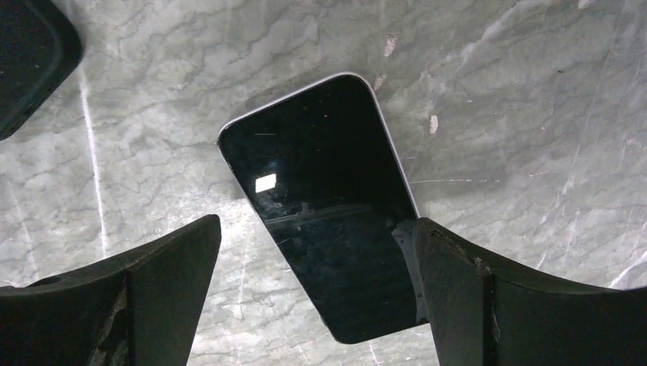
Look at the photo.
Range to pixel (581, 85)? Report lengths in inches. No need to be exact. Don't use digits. Six inches
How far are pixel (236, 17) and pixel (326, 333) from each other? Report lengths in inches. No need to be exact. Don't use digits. Seven inches
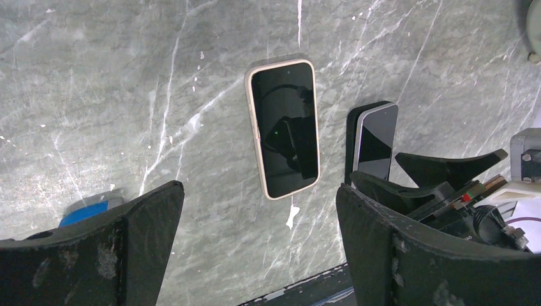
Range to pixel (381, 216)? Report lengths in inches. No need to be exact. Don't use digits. Four inches
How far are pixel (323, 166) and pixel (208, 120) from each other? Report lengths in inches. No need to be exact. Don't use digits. Six inches
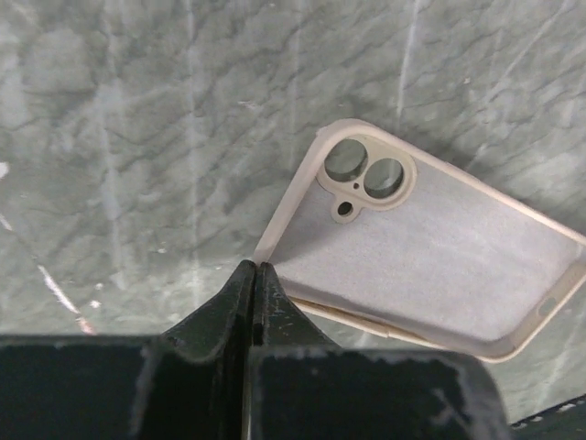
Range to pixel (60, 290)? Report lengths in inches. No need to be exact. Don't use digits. Six inches
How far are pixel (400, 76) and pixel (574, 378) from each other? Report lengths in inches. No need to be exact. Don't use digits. Nine inches
